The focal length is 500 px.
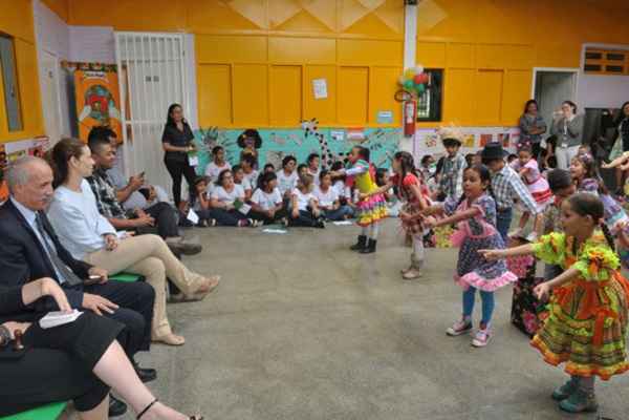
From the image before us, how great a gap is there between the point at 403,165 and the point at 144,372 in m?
2.83

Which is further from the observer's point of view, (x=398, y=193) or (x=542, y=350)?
(x=398, y=193)

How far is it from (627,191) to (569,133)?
3.53m

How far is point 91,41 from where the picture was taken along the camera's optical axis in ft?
25.2

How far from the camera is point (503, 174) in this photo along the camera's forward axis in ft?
15.3

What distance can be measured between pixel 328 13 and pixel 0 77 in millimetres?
5510

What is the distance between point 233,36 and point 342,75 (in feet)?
6.47

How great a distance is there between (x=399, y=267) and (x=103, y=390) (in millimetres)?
3478

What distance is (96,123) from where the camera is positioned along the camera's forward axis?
7410mm

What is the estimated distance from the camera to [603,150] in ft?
30.8

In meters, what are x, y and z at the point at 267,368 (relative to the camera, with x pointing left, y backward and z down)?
(0.29, -3.08, 0.97)

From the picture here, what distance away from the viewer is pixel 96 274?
2.83 m

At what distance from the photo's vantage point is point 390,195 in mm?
8508

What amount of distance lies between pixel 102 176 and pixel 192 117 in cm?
455

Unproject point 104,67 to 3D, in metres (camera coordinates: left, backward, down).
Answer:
(3.16, -7.52, -2.13)

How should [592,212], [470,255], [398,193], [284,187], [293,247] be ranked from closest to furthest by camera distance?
[592,212]
[470,255]
[398,193]
[293,247]
[284,187]

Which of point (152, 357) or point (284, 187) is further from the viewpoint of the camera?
point (284, 187)

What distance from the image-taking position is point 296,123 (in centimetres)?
873

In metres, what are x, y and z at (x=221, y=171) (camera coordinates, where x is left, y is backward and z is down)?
(1.40, -7.58, -0.58)

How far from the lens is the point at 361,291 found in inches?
175

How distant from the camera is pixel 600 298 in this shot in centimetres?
240

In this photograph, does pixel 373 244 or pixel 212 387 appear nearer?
pixel 212 387

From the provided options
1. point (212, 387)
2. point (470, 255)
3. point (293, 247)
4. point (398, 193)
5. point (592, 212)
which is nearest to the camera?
point (592, 212)
